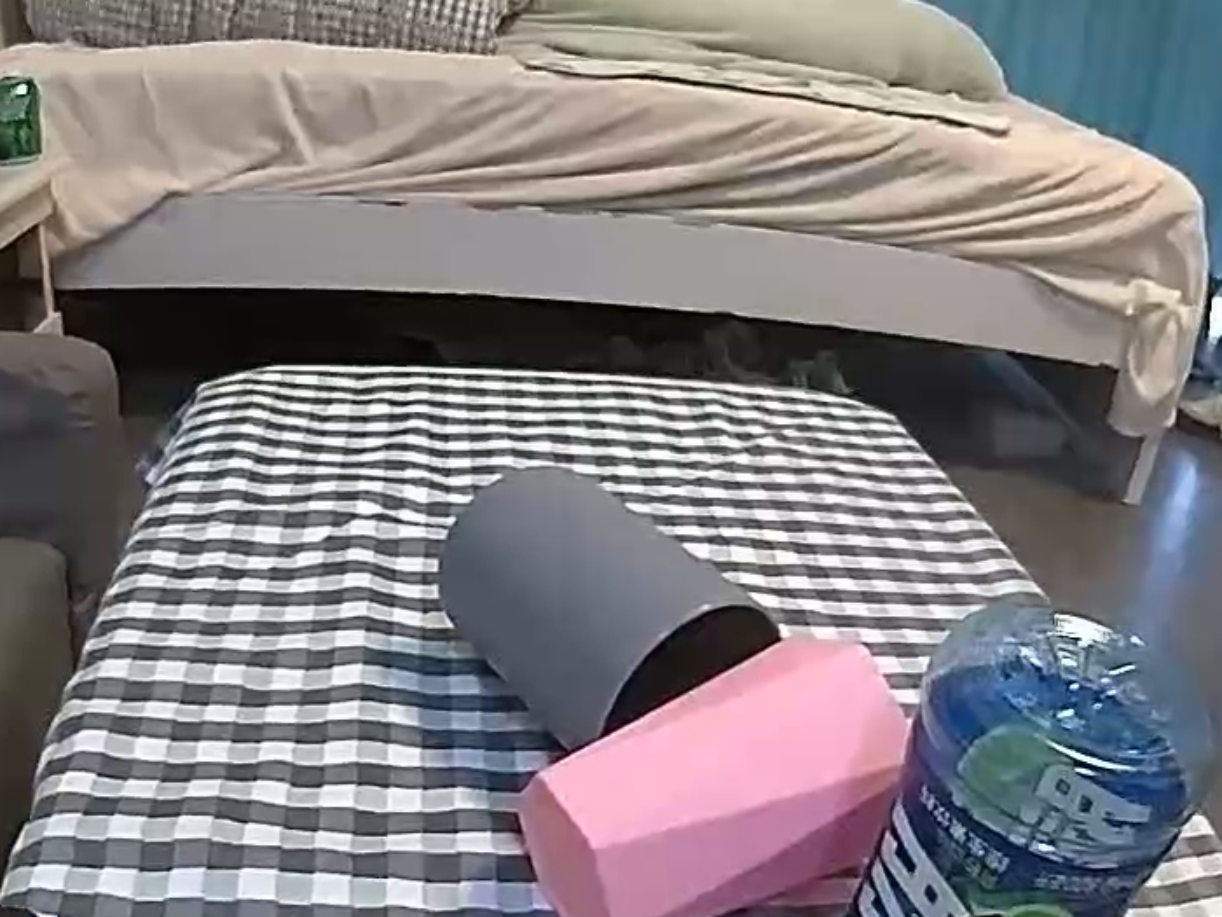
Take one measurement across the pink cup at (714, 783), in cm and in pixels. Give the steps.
Actual span: about 5.9 cm
Edge pixels: (670, 702), (775, 897)
Span in the image = sqrt((775 - 670)^2 + (897 - 702)^2) = 221 px
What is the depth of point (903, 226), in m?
1.441
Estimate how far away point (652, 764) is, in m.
0.266
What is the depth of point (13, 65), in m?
1.332
